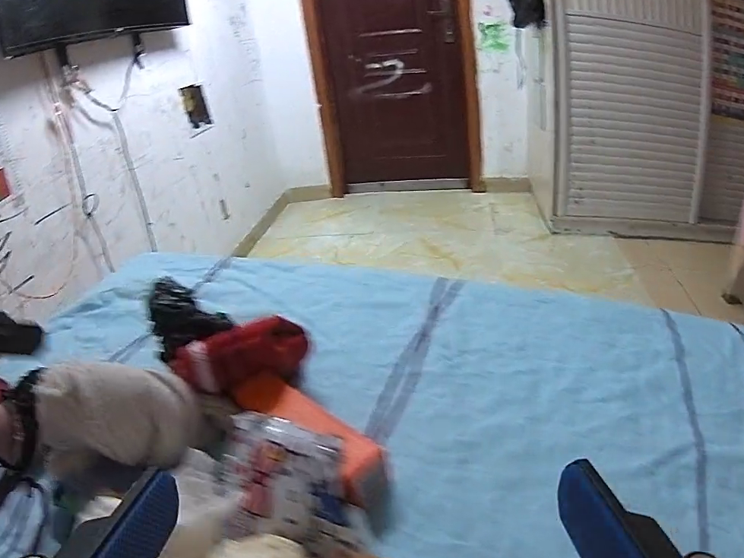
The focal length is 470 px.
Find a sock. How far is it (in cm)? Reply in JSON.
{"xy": [270, 344], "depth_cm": 23.1}
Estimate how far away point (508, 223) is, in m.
2.166
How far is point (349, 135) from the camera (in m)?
2.513
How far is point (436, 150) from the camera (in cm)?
248.4
